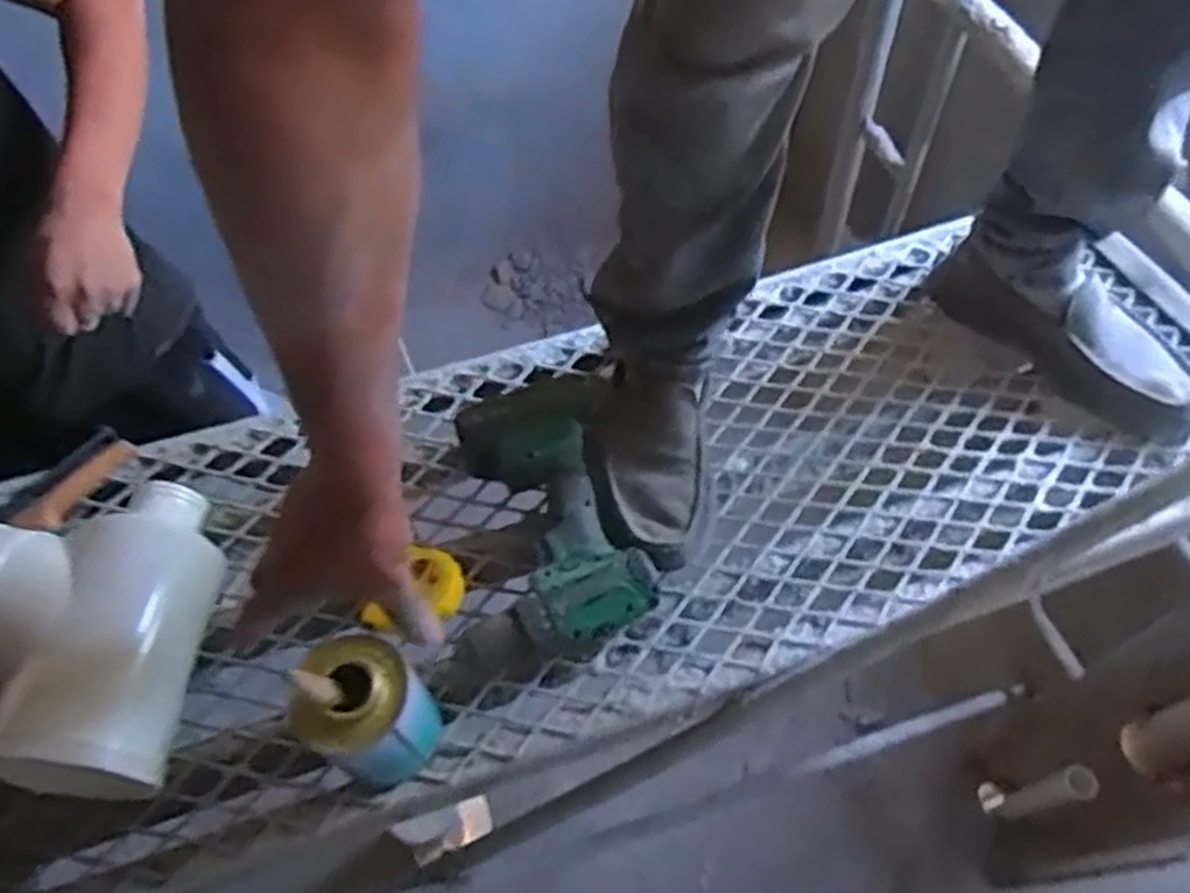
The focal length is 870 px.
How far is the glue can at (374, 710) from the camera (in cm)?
61.6
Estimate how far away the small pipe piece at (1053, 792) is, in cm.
155.7
